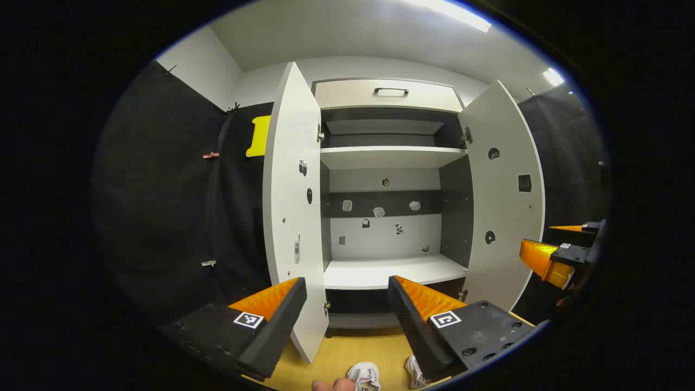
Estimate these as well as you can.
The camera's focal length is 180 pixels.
Between pixel (408, 117) and pixel (281, 292), what's closest to the camera?
Answer: Pixel (281, 292).
Checking: how far is pixel (351, 323) from my camera right now?
Answer: 43.1 cm.
Which is at less depth: pixel (238, 249) or pixel (321, 110)?
Answer: Pixel (321, 110).
Between the open shoe cabinet at (388, 271) and pixel (433, 228), what's the distance?
Answer: 31.7 cm.
How far is pixel (238, 249) to pixel (408, 117)?
Answer: 109.2 cm.
Ranking pixel (433, 228) and the open shoe cabinet at (388, 271) by distance from the camera, which comes out farther?
Answer: Pixel (433, 228).
